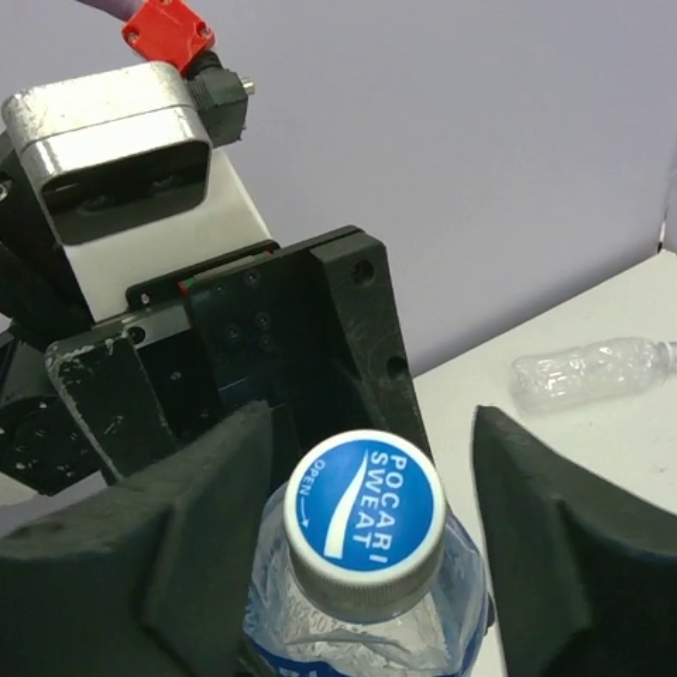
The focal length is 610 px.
What left-right shift would put the TCP in line with the blue label at (363, 494)? (in centimeters) Return JSON. Count left as positive.
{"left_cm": 0.1}
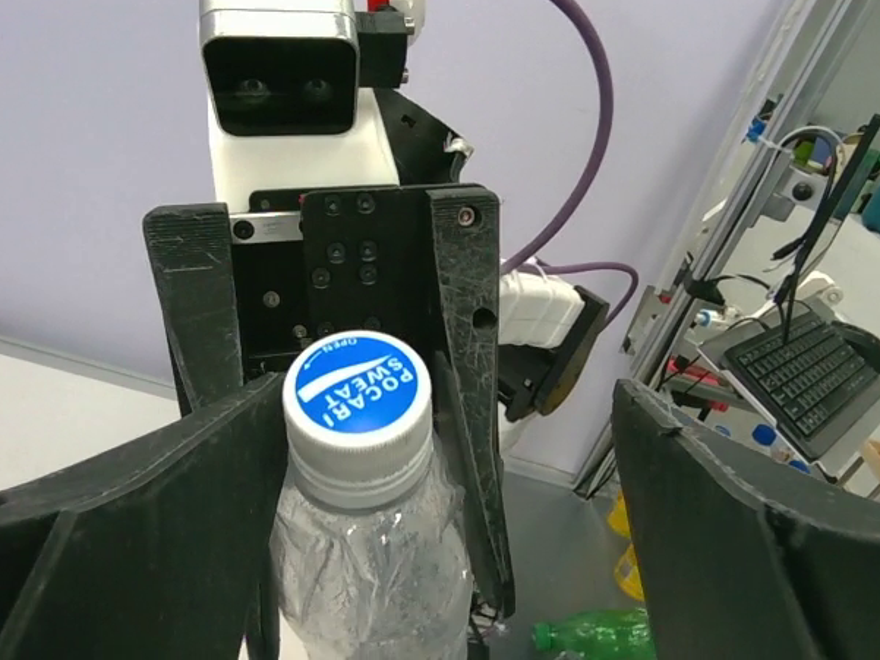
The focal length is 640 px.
What left-right shift would put the TCP in line with the blue label at (359, 382)? (in centimeters) Return JSON. Positive means left.
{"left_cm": 1.7}
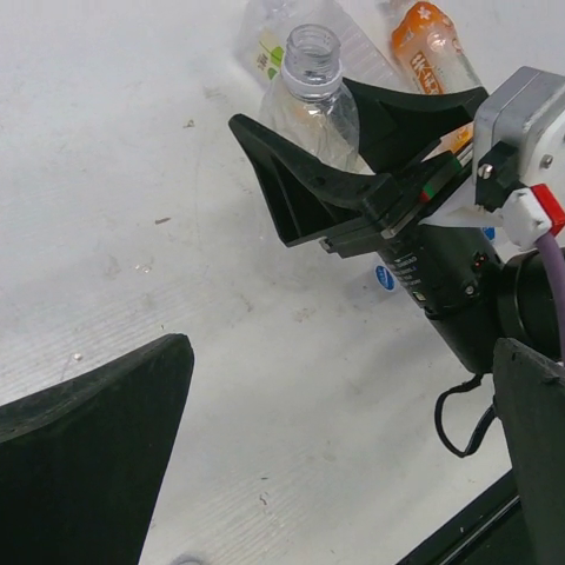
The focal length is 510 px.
What left-right shift would put the TCP in line with the orange bottle? (in centimeters) Return JSON. Count left as positive.
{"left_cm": -7.0}
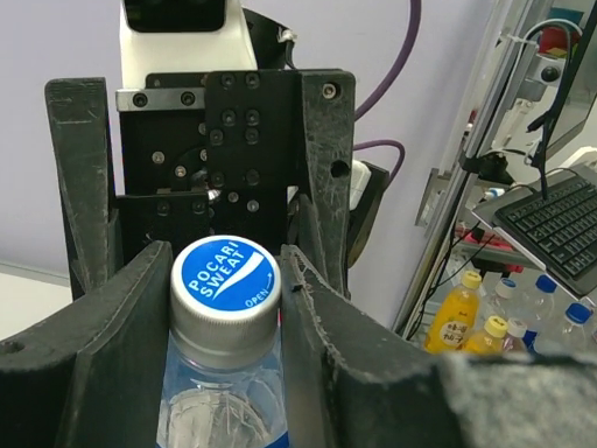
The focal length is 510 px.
What left-right shift would put the TCP in line with the blue label at (226, 271)? (in centimeters) Return JSON. Positive means left.
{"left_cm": -0.1}
